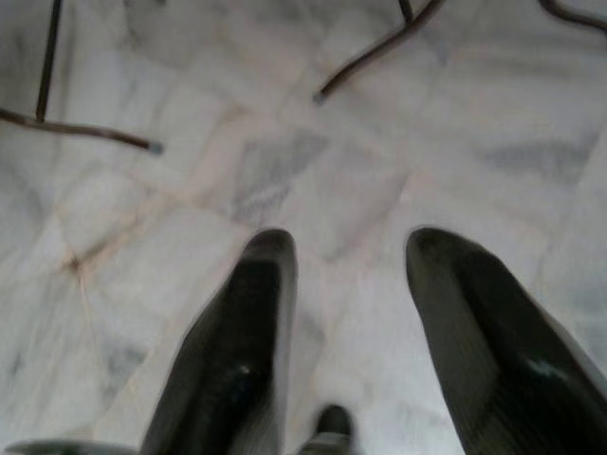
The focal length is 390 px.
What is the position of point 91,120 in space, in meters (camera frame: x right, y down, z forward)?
(-0.525, -0.258, 0.942)

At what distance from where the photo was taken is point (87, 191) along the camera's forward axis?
34.66 inches

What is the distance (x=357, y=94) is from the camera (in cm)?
87.0

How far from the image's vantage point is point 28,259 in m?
0.85

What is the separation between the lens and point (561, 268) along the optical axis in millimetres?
679

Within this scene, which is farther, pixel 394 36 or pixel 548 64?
pixel 548 64

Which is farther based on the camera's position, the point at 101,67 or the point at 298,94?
the point at 101,67

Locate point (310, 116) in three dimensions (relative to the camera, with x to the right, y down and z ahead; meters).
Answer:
(0.013, -0.245, 0.865)

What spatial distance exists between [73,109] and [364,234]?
0.79 metres

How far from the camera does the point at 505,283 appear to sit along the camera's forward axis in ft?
0.23

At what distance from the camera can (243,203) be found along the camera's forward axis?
81.8 centimetres

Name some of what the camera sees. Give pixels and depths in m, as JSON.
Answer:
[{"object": "floor", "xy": [313, 142], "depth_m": 0.843}]

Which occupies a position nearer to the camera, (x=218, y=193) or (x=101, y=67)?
(x=218, y=193)

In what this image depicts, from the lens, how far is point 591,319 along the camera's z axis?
0.65 metres

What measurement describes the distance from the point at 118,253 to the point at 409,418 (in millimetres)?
655

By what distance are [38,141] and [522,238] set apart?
1112 millimetres

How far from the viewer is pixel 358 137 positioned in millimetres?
837

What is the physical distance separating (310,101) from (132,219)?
1.560 feet
